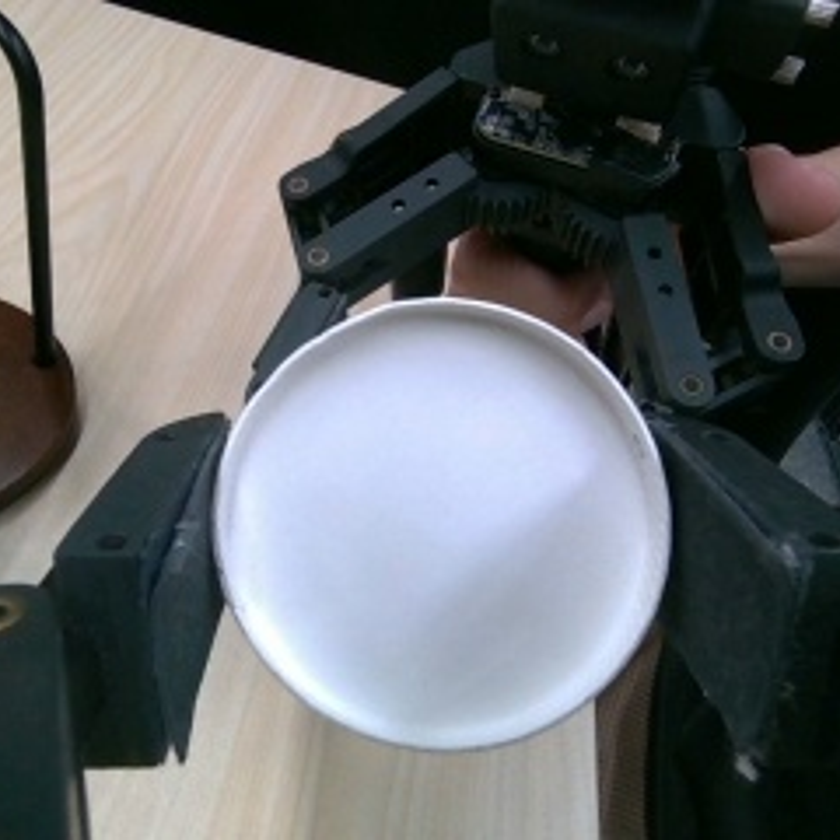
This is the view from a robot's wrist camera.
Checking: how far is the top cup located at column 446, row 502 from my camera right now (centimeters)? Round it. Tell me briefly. Measured from the camera, the top cup located at column 446, row 502 is 9 centimeters away.
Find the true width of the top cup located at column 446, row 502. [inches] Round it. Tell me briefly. Measured across, the top cup located at column 446, row 502 comes to 2 inches.
